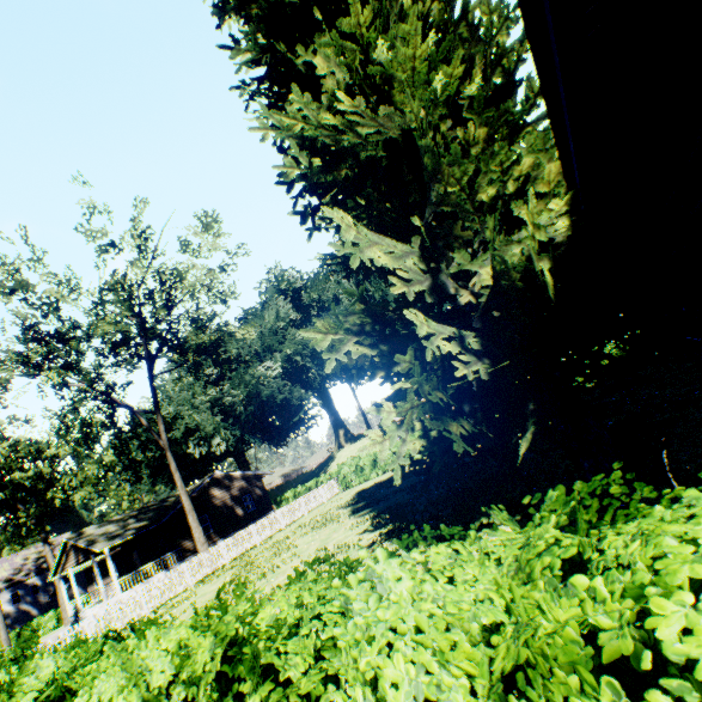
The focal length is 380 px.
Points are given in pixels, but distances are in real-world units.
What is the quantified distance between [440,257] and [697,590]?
5.99 metres

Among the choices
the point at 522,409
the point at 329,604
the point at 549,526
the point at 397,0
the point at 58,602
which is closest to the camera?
the point at 549,526

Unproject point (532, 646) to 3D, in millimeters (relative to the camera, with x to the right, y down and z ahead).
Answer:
(567, 926, 1200)

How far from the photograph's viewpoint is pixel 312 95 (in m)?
10.5

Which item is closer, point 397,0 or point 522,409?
point 522,409

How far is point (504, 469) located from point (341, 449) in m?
53.9

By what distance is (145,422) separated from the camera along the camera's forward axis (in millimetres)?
25713

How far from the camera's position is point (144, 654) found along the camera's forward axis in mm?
2921

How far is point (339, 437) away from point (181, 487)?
37149mm

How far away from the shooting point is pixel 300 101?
738 centimetres

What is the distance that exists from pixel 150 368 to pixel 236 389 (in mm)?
17034

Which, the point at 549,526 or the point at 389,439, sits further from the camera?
the point at 389,439

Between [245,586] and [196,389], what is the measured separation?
45.5 meters

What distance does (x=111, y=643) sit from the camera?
10.1 ft

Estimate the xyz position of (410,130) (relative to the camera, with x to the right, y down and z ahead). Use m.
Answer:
(1.17, -4.33, 7.65)

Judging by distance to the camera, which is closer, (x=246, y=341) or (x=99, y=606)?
(x=99, y=606)

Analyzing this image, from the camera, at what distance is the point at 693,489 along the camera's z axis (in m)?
1.19

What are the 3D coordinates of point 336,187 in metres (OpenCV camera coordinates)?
(-0.37, -4.07, 9.59)

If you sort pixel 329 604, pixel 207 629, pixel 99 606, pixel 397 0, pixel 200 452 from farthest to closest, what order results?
pixel 200 452 → pixel 99 606 → pixel 397 0 → pixel 207 629 → pixel 329 604

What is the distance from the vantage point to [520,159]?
273 inches

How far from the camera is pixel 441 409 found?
673cm

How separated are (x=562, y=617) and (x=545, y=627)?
2.5 inches

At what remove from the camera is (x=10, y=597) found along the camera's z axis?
4849 cm
